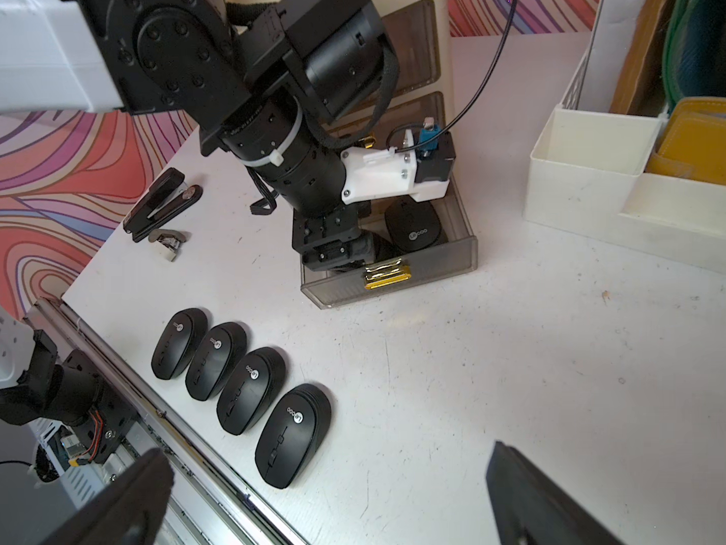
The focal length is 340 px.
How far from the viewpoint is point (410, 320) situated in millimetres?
400

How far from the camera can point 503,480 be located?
8.8 cm

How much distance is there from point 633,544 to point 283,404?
308 mm

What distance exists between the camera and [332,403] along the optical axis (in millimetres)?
381

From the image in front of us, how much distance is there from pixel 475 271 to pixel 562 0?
0.43 meters

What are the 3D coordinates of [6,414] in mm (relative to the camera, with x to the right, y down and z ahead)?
(-421, 157, 367)

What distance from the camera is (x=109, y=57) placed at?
16.8 centimetres

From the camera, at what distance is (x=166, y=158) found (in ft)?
2.47

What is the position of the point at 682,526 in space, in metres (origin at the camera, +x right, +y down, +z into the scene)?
(0.232, 0.173, 0.273)

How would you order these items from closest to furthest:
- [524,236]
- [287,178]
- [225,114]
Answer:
1. [225,114]
2. [287,178]
3. [524,236]

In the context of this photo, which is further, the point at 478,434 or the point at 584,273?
the point at 584,273

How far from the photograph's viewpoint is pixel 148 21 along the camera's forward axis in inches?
6.33

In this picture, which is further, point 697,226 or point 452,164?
point 697,226

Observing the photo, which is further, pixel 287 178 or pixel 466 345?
pixel 466 345

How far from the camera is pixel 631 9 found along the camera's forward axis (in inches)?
13.48

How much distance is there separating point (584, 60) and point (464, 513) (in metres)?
0.44

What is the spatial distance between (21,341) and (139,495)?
17.57 inches

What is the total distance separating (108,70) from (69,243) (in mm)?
649

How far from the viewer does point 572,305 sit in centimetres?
36.4

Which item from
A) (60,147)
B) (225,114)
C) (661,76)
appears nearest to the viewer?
(225,114)

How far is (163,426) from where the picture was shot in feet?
1.38

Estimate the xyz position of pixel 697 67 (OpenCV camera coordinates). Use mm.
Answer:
(269, -154, 302)

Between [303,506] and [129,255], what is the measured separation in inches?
20.26
